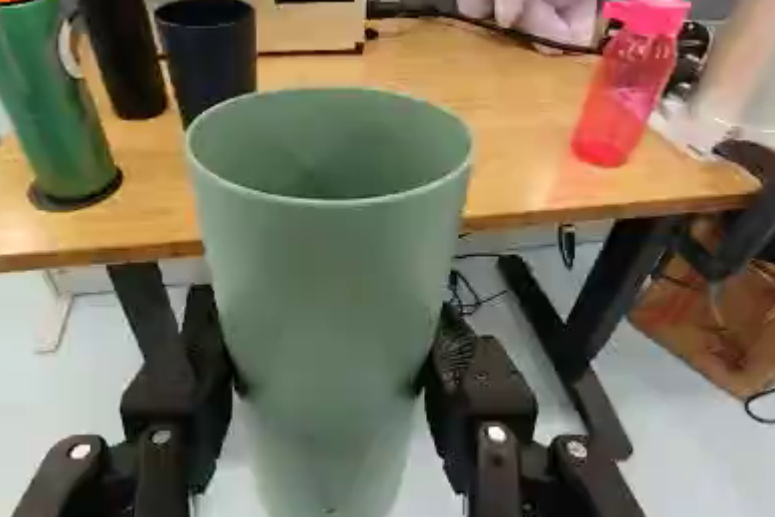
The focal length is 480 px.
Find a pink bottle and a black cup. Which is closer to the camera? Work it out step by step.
Pink bottle: at (637, 65), depth ≈ 47.2 cm
Black cup: at (205, 31), depth ≈ 39.0 cm
Compare the depths: 39.0 < 47.2
Closer: black cup
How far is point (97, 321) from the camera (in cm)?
119.5
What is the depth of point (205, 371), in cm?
14.5
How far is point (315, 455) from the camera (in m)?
0.150
